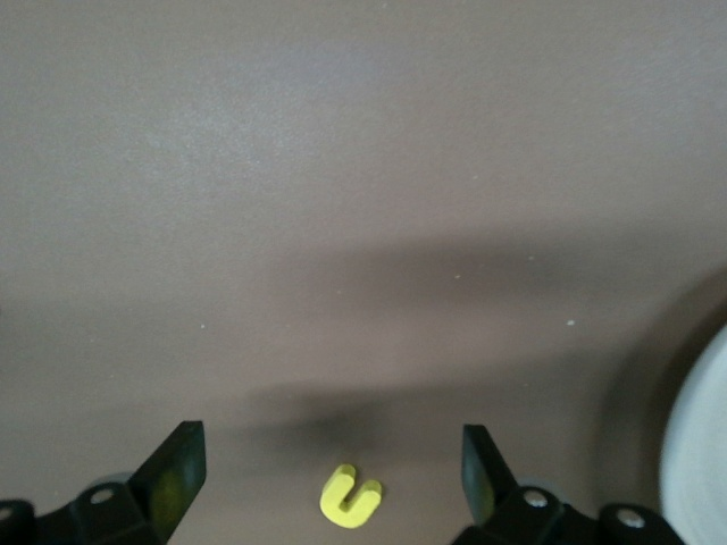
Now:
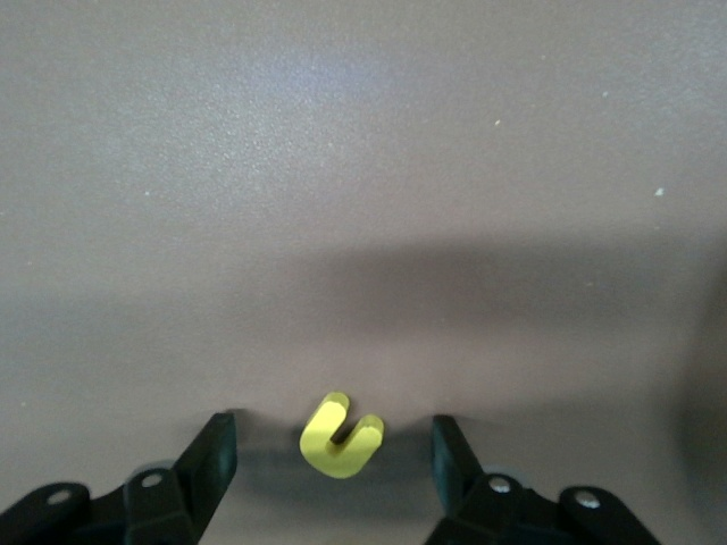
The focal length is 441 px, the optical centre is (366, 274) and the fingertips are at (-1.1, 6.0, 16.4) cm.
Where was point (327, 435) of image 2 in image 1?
[341, 497]
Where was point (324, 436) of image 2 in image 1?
[338, 498]
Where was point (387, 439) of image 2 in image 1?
[384, 497]
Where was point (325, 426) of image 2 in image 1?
[338, 491]
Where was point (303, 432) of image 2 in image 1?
[322, 495]
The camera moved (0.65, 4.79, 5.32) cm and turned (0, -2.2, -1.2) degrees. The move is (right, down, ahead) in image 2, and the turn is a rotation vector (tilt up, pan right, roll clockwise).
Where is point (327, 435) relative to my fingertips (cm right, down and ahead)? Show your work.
In image 1: (341, 497)
Lens distortion: small
Without the rotation = (341, 497) rotated by (0, 2.2, 1.2) degrees = (353, 496)
Disparity in y = 496 - 435 = 61 px
Pixels from centre = 496 - 274 = 222 px
Depth = (focal length · move down - pixels from centre · move ahead) / disparity = (441 · 4.79 - 222 · 5.32) / 61 = (2112.39 - 1181.04) / 61 = 931.35 / 61 = 15.3 cm
Right of the camera = (x - centre x) · depth / focal length = (327 - 366) · 15.3 / 441 = -1.4 cm
Down from the camera = (y - centre y) · depth / focal length = (435 - 274) · 15.3 / 441 = 5.6 cm
From the fingertips = (right, down, depth) - fingertips = (-1.4, 5.6, 15.3) - (-1.1, 6.0, 16.4) = (-0.3, -0.4, -1.1) cm
Would closing now pinch that exact spot? yes
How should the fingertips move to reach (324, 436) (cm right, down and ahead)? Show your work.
In image 1: (338, 498)
Lens distortion: small
Without the rotation = (338, 498) rotated by (0, 2.2, 1.2) degrees = (350, 497)
Disparity in y = 497 - 436 = 61 px
Pixels from centre = 497 - 274 = 223 px
Depth = (focal length · move down - pixels from centre · move ahead) / disparity = (441 · 4.79 - 223 · 5.32) / 61 = (2112.39 - 1186.36) / 61 = 926.03 / 61 = 15.2 cm
Right of the camera = (x - centre x) · depth / focal length = (324 - 366) · 15.2 / 441 = -1.4 cm
Down from the camera = (y - centre y) · depth / focal length = (436 - 274) · 15.2 / 441 = 5.6 cm
From the fingertips = (right, down, depth) - fingertips = (-1.4, 5.6, 15.2) - (-1.1, 6.0, 16.4) = (-0.3, -0.4, -1.2) cm
Would closing now pinch that exact spot? yes
